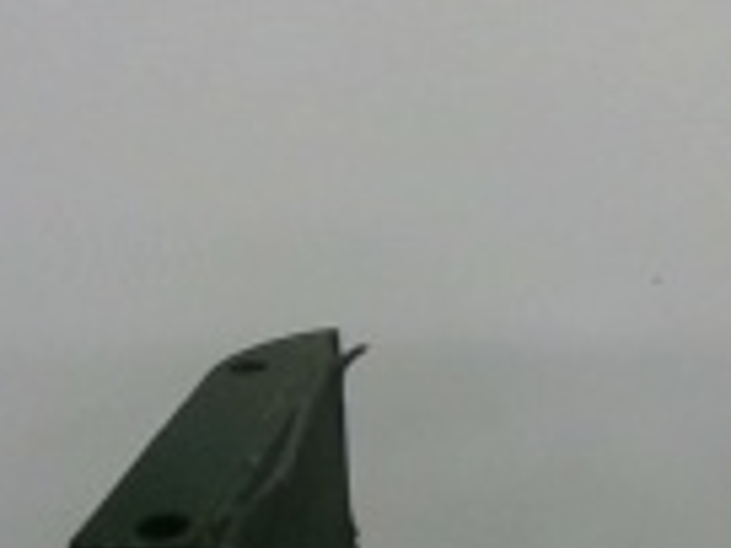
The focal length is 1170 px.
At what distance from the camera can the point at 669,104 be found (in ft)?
0.645

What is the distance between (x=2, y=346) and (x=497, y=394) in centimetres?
6.2

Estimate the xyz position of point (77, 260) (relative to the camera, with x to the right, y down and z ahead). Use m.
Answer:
(-0.038, -0.002, 0.167)

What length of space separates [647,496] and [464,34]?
3.88 inches

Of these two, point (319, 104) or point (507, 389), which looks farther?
point (319, 104)

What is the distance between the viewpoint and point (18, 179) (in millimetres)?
178

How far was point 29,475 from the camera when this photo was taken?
0.143 metres

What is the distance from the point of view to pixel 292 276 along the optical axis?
16.6cm

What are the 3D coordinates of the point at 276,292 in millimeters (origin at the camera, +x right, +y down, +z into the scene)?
(-11, 3, 164)

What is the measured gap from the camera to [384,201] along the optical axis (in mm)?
178

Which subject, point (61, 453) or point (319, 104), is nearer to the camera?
point (61, 453)

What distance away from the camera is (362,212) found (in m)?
0.176

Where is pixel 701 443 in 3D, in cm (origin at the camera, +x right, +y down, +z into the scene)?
(4.4, 2.2, 14.7)

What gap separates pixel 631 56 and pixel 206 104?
2.92 inches

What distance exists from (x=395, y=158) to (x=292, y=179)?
16 millimetres

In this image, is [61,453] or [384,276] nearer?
[61,453]

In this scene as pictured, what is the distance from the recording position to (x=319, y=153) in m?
0.184

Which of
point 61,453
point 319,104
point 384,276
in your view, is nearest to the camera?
point 61,453

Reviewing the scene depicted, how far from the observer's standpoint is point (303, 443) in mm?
84

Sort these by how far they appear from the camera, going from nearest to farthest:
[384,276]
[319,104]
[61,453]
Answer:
[61,453]
[384,276]
[319,104]

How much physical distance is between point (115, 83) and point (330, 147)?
36 millimetres

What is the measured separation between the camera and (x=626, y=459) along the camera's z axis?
145 millimetres

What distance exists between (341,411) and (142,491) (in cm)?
2.2
